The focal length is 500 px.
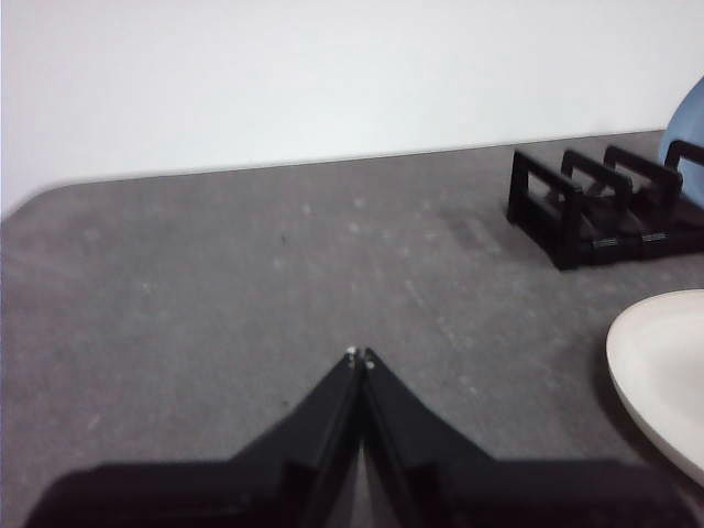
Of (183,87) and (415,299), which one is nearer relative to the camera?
(415,299)

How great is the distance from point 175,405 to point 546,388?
0.773 ft

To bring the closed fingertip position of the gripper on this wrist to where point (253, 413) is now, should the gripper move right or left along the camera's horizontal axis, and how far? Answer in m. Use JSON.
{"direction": "left", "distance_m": 0.066}

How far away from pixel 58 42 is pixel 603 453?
765 mm

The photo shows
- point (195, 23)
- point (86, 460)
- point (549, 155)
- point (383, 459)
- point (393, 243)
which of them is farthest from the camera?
point (549, 155)

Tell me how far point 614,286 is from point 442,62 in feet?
1.501

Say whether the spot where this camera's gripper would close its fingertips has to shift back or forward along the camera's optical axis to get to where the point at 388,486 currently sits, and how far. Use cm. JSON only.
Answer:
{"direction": "back", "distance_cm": 4.5}

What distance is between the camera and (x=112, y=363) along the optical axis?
35.8cm

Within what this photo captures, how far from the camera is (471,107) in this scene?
77.4 cm

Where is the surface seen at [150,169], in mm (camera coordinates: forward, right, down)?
(745, -312, -141)

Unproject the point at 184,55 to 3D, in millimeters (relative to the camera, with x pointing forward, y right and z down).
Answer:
(688, -241, -287)

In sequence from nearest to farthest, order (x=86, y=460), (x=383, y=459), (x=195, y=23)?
(x=383, y=459), (x=86, y=460), (x=195, y=23)

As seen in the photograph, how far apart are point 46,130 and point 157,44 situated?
0.650 ft

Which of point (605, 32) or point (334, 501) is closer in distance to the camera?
point (334, 501)

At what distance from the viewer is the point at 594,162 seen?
1.578 ft

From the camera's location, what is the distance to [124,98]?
2.291 feet

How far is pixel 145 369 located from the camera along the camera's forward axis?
1.148 ft

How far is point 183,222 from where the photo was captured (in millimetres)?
574

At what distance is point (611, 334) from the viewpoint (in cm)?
32.3

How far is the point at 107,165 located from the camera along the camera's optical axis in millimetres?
732

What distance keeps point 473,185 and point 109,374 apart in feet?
1.539

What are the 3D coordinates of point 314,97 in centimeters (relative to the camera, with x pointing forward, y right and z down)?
(73.4, -6.8, -24.6)

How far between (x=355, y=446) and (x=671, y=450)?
206 millimetres

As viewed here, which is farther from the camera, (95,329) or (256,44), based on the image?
(256,44)

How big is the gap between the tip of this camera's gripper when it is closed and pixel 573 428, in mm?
211

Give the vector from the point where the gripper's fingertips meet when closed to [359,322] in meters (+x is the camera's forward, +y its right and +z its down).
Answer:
(0.255, -0.001, 0.018)

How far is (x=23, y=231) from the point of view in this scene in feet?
1.874
